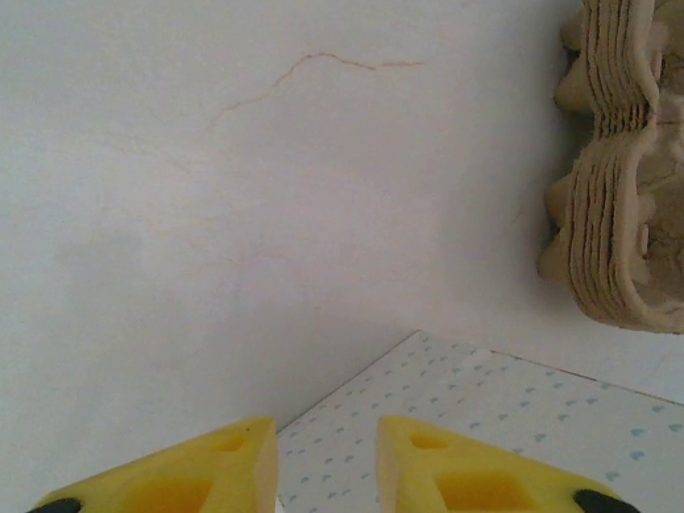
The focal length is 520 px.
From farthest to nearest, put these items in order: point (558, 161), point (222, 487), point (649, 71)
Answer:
point (558, 161)
point (649, 71)
point (222, 487)

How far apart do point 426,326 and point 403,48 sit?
0.155 m

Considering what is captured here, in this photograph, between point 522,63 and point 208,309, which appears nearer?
point 208,309

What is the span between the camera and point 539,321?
32.7 centimetres

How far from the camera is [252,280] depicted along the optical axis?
0.251 meters

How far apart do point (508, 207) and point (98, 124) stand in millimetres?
230

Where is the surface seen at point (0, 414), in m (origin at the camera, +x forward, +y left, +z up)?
(0.206, 0.140, -0.065)

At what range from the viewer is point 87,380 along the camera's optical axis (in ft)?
0.722

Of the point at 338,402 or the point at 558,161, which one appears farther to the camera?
the point at 558,161

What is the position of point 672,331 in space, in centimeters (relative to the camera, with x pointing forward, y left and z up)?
(26.9, -16.7, -3.8)

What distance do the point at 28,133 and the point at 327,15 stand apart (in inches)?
6.12

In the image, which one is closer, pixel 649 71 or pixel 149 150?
pixel 149 150

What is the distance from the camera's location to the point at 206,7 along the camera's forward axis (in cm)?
24.1

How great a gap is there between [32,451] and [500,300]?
0.253m

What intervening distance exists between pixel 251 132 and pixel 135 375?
0.411ft

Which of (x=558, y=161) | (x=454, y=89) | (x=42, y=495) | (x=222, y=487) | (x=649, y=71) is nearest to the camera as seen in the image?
(x=222, y=487)

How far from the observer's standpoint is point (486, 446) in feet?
0.258

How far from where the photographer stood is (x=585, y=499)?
0.063 metres

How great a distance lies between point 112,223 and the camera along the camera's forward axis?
0.224m

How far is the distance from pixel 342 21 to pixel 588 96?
14.3cm

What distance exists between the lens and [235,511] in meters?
0.061

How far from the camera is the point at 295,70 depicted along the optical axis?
0.260m

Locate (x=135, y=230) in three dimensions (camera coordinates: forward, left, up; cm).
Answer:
(22.8, 9.3, 1.2)
